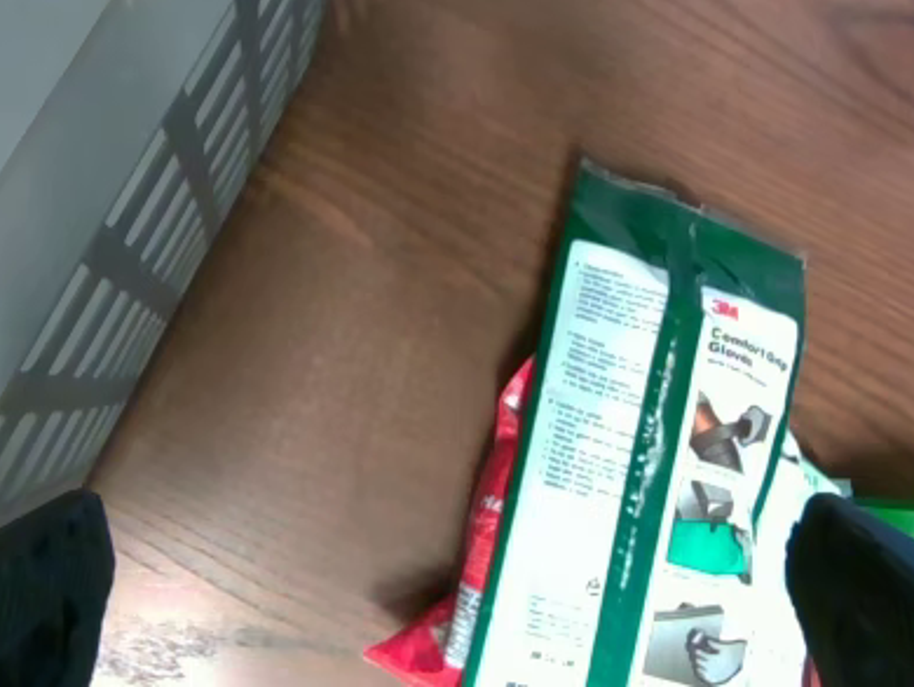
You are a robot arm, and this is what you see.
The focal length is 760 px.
Along the approach vector, what's the offset from the TCP to the green package near (x=617, y=606)? Tell me briefly.
Estimated 16.1 cm.
If I wanted my jaws lined up with the green package near (x=617, y=606), how far would I slide sideways? Tell me briefly.
About 7.7 cm right.
In this wrist-cam shot, should you move up or down to point straight at the green package near (x=617, y=606)? Tell me briefly.
Down from the camera's view.
